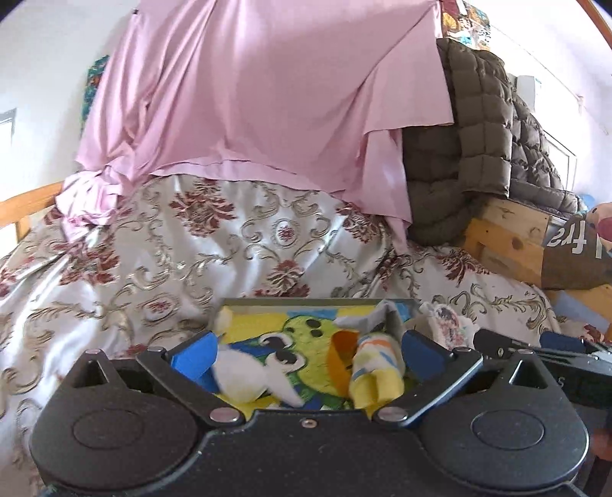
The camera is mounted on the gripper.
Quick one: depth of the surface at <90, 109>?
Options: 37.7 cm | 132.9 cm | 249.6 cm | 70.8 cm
70.8 cm
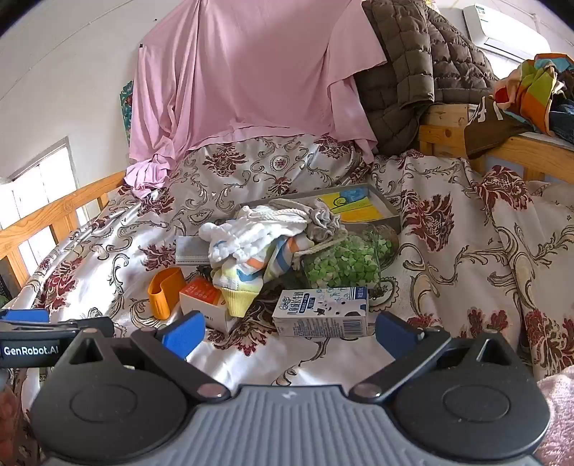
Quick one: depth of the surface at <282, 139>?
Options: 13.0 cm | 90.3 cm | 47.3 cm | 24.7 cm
90.3 cm
